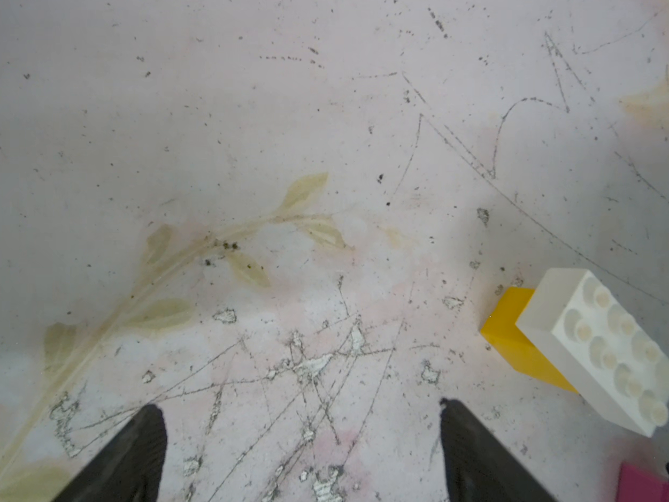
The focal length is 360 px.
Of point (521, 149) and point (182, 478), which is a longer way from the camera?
Point (521, 149)
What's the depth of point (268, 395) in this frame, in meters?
0.176 metres
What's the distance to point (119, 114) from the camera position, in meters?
0.156 metres
